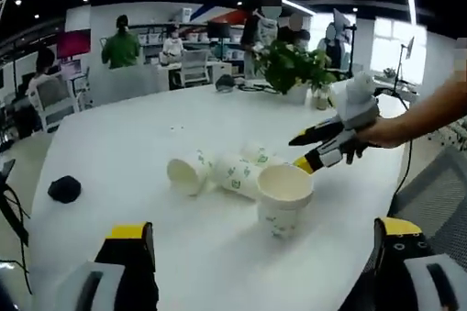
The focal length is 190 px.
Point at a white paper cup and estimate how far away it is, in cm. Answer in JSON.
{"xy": [235, 173], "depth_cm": 31.0}
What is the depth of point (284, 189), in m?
0.248
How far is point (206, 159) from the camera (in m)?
0.344
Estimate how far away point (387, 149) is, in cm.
53.7
